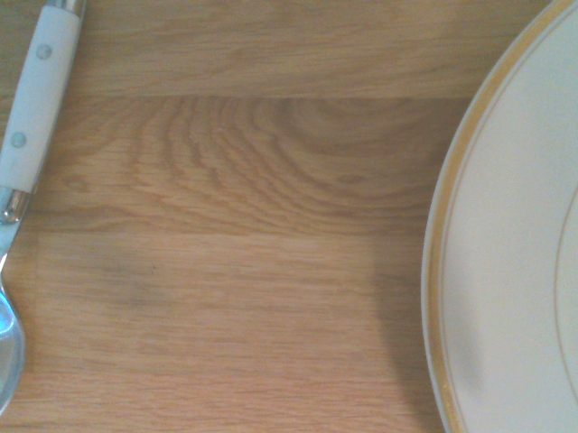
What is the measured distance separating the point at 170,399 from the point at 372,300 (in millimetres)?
79

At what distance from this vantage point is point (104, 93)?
20.3 centimetres

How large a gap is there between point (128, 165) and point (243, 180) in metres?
0.042

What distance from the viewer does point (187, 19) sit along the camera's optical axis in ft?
0.667

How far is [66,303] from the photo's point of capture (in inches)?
7.77

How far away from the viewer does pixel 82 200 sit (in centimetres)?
19.9

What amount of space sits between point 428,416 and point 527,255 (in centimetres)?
6.5

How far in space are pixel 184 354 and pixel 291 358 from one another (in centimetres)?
3.8

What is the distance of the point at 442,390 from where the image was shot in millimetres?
176

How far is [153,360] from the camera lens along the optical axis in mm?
195

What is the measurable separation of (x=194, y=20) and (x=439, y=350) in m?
0.144

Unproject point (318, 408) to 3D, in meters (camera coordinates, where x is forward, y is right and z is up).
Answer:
(0.192, 0.010, -0.069)

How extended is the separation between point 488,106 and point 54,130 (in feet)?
0.493

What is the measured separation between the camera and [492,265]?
0.582 feet

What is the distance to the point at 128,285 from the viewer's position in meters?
0.197

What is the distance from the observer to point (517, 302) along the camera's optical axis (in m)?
0.178

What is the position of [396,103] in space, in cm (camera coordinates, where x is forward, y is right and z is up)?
(19.7, 3.8, 3.9)

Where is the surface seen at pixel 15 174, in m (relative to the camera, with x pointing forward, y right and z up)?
(0.190, -0.094, 0.013)
